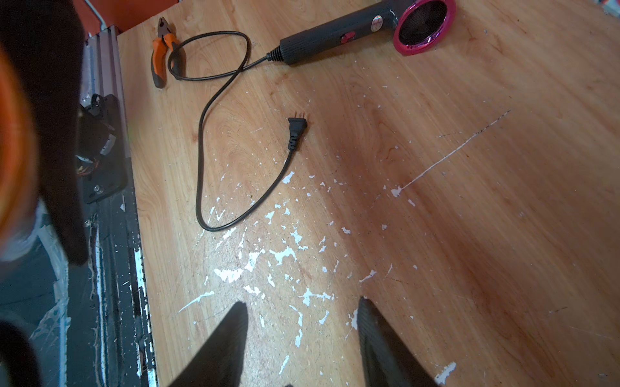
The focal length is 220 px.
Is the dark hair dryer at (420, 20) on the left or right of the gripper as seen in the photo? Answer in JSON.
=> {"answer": "right"}
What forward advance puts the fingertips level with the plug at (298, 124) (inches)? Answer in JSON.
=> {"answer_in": 10}
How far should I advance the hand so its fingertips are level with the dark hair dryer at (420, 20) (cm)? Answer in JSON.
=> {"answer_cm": 31}
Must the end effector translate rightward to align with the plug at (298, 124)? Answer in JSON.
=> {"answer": false}
